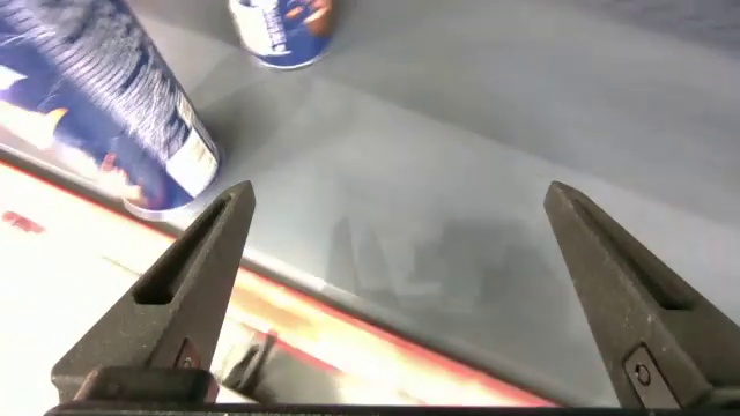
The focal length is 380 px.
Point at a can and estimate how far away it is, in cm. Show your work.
Location: (283, 27)
Opposite edges: (239, 34), (330, 34)
Size in pixels = 330 - 239 = 91 px
Physical size ≈ 6.5 cm
Distance = focal length · physical size / size in pixels = 380 · 6.5 / 91 = 27.1 cm
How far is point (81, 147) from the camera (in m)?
0.161
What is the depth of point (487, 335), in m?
0.219
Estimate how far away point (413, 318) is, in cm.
22.1
